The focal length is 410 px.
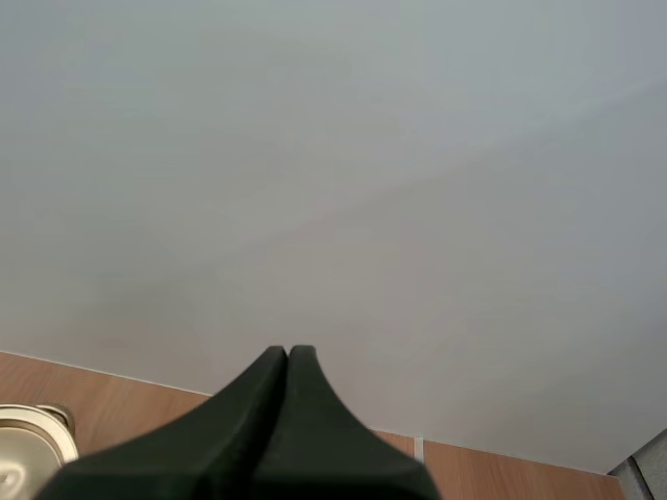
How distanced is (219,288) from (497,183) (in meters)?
0.275

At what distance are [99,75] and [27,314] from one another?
33.5 cm

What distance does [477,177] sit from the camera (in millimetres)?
307

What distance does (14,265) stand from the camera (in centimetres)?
42.3

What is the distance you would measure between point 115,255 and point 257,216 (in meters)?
0.163

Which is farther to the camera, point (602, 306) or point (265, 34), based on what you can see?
point (602, 306)

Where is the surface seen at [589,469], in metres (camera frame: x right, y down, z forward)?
(0.335, 0.285, 0.529)

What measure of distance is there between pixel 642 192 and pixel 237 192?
315 millimetres

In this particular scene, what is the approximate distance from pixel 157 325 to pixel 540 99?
0.429 m

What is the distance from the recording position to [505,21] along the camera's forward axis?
0.244 m

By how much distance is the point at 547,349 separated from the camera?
408mm

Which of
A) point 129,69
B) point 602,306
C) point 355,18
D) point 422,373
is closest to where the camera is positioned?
point 355,18

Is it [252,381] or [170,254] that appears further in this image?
[170,254]

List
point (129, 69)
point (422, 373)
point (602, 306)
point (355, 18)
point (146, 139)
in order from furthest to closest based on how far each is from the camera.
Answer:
1. point (422, 373)
2. point (602, 306)
3. point (146, 139)
4. point (129, 69)
5. point (355, 18)

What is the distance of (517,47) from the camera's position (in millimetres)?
252

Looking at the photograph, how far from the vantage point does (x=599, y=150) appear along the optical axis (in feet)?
0.936

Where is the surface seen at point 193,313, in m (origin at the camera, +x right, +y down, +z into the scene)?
(-0.154, 0.064, 0.435)

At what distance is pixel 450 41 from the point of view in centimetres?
25.4

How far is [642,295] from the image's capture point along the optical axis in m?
0.355

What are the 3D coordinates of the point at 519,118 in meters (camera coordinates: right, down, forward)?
(0.127, -0.094, 0.278)

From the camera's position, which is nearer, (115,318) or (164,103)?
(164,103)

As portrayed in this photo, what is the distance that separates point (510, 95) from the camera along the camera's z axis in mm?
269

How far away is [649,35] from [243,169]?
282 mm
